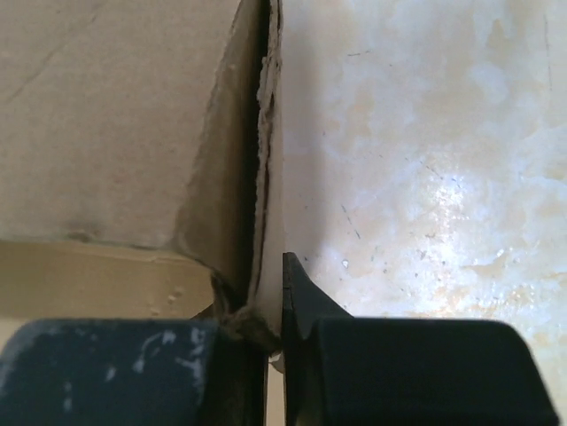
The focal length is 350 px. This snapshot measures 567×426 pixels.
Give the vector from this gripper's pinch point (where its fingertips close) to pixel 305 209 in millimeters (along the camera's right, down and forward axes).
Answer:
(18, -25, 76)

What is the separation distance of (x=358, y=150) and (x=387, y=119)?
0.02 m

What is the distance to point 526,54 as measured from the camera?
7.20 inches

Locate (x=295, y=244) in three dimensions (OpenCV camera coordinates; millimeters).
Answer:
(8, 19, 232)

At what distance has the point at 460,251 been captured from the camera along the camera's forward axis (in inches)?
8.29

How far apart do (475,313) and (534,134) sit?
0.11 m

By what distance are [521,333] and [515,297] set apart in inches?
0.94

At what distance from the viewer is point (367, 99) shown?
0.20m

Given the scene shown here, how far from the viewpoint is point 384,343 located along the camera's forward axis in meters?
0.03

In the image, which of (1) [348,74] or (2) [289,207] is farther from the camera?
(2) [289,207]

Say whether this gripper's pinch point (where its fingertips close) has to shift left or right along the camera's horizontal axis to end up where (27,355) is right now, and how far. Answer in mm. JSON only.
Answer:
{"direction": "left", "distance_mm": 19}

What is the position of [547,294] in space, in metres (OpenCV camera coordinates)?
(0.158, 0.047, 0.205)

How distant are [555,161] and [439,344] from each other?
21.3cm

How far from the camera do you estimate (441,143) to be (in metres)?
0.20

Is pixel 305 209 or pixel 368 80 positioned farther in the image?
pixel 305 209

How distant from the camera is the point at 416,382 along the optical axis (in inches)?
1.18

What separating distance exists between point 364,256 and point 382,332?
0.644 ft

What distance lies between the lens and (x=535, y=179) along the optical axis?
0.19 meters

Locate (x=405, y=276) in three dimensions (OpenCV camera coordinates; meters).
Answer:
(0.078, 0.039, 0.221)

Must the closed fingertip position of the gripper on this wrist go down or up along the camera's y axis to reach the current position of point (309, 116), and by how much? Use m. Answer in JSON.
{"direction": "up", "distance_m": 0.081}

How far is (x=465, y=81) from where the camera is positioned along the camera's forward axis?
19.2 centimetres

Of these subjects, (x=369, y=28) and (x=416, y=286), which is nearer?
(x=369, y=28)

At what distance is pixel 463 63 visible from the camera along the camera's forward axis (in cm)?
19.0

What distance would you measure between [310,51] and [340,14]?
0.03m

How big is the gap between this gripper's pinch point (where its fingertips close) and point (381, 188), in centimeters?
9.7
